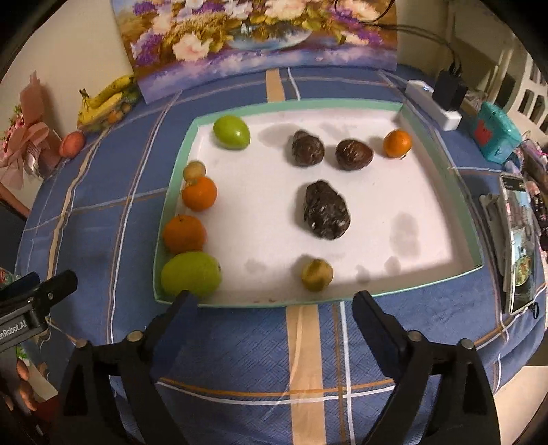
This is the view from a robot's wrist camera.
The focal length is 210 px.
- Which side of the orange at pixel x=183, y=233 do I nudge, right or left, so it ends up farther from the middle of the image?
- right
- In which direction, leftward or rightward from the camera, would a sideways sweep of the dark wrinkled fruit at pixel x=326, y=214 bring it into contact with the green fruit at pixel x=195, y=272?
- leftward
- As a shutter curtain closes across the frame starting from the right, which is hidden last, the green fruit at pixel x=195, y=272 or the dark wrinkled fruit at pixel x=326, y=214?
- the green fruit
